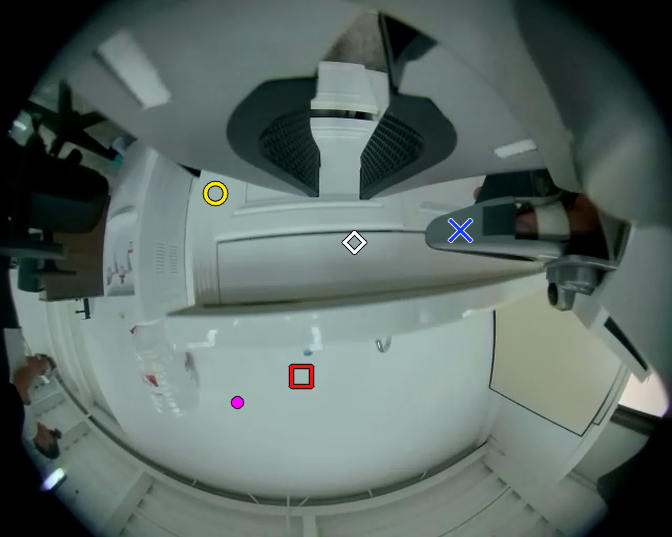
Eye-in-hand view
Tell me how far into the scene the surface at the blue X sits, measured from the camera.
I'd estimate 90mm.
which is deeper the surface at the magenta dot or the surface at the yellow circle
The surface at the magenta dot.
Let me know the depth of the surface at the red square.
652mm.
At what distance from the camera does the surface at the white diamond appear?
Looks like 235mm.
